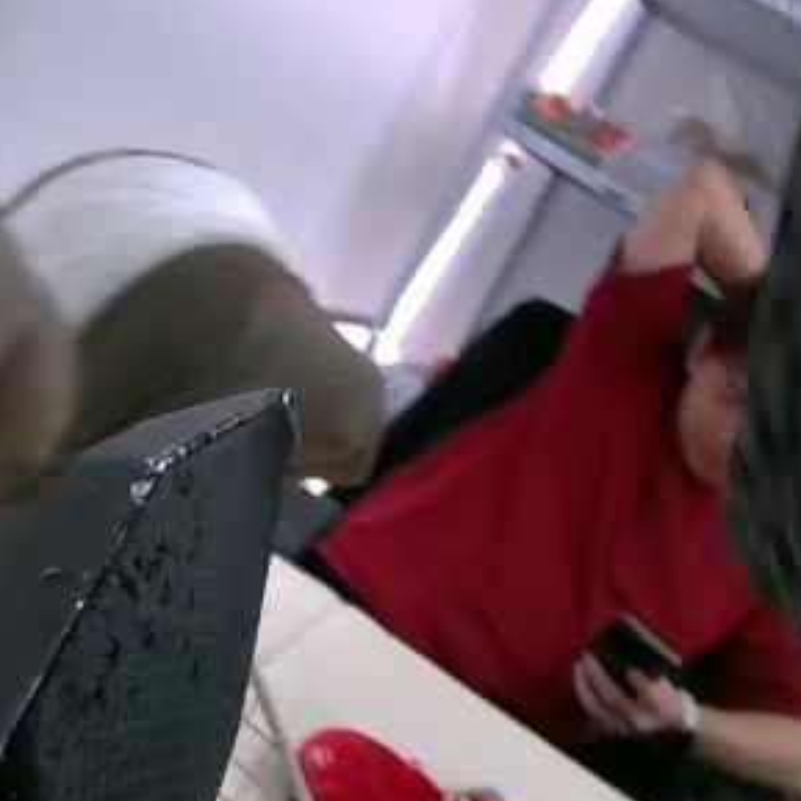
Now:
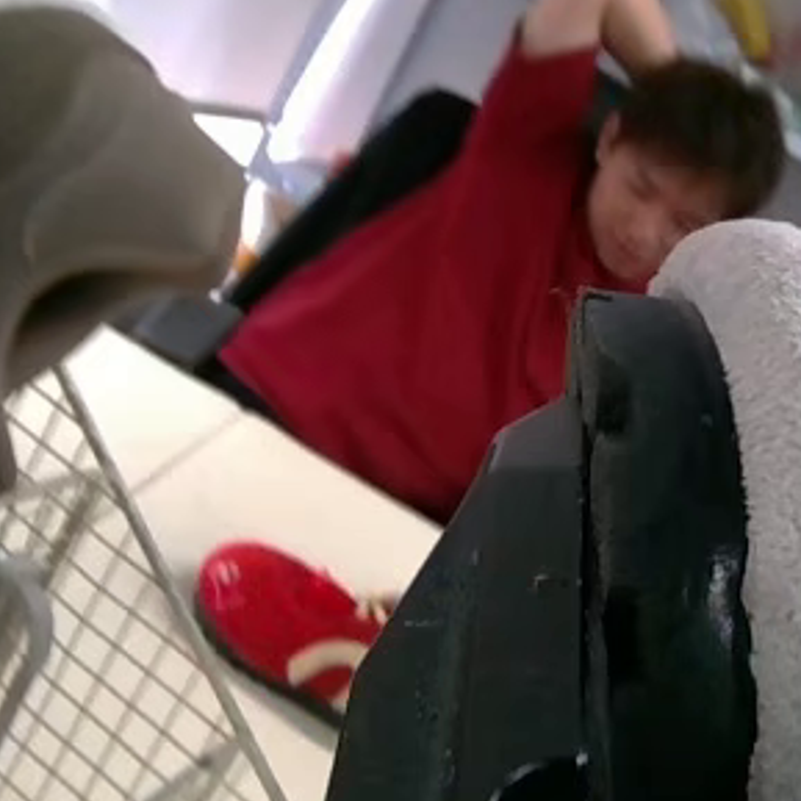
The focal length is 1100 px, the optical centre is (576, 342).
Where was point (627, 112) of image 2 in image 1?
[718, 324]
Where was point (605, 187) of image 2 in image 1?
[695, 396]
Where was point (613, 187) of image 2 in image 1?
[703, 396]
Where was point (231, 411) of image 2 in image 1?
[330, 602]
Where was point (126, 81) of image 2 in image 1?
[293, 306]
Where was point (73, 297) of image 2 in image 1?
moved
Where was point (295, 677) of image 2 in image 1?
out of view
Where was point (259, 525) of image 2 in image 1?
[352, 713]
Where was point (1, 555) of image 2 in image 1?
hidden
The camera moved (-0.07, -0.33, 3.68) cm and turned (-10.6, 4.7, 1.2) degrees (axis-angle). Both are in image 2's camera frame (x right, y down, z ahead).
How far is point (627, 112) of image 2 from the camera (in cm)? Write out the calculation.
Same point in image 1: (718, 324)
Lens distortion: small
With the camera's turn undone = (718, 324) rotated by (10.6, -4.7, -1.2) degrees = (626, 116)
Disparity in y = 116 - 112 = 4 px, too small to triangulate
Depth by eye: about 111.2 cm
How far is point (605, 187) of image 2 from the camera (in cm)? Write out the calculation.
Same point in image 1: (695, 396)
Lens distortion: small
With the camera's turn undone = (695, 396) rotated by (10.6, -4.7, -1.2) degrees = (604, 190)
Disparity in y = 190 - 187 = 3 px, too small to triangulate
Depth by eye: about 114.0 cm
